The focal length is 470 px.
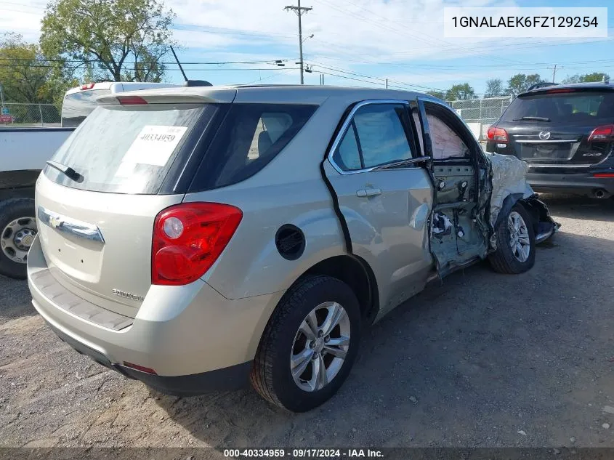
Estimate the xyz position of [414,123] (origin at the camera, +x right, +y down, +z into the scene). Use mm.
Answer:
(786, -776, 3459)

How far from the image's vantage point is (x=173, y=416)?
2.72 metres

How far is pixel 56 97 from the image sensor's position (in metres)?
40.7

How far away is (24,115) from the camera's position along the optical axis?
82.7ft

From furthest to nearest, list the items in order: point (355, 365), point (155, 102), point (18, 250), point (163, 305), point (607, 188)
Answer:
point (607, 188) > point (18, 250) > point (355, 365) > point (155, 102) > point (163, 305)

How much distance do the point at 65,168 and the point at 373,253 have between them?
6.04 feet

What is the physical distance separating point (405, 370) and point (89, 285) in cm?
199

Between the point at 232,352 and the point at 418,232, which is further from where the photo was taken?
the point at 418,232

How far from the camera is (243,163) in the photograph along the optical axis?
2.28 metres

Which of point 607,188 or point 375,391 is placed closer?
point 375,391

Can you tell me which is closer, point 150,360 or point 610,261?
point 150,360

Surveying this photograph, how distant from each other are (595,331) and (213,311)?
300cm

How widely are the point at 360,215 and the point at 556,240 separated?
4061 mm

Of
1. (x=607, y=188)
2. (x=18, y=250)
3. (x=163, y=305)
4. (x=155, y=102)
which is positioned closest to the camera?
(x=163, y=305)

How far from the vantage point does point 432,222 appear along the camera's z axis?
3725mm

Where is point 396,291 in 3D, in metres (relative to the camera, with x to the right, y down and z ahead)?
(0.61, 0.42, 3.22)

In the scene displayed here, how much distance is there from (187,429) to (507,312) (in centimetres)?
269

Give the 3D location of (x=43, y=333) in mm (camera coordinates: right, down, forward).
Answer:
(-2073, 819, 3729)

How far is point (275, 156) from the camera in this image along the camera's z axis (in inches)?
94.9

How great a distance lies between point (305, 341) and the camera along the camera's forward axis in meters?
2.61

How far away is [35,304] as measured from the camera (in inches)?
109

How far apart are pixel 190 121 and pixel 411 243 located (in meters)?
1.71

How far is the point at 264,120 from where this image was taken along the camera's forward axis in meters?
2.45
